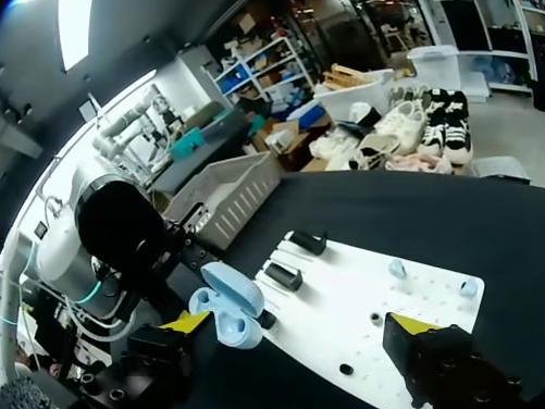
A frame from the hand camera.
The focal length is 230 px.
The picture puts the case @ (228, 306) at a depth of 13 cm.
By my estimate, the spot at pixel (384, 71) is 97 cm from the camera.
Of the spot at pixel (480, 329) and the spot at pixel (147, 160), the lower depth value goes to the spot at pixel (480, 329).
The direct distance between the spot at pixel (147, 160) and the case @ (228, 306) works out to 380 cm.
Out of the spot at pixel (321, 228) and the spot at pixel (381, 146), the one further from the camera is the spot at pixel (381, 146).
